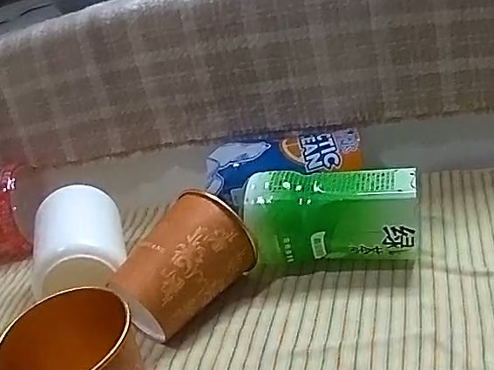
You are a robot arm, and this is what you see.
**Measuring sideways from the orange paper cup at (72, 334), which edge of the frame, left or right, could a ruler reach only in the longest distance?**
right

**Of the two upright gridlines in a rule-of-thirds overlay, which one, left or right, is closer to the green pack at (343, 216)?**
right

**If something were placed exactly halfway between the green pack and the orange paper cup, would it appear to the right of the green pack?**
no

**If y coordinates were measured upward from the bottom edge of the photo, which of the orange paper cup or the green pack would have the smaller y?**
the orange paper cup

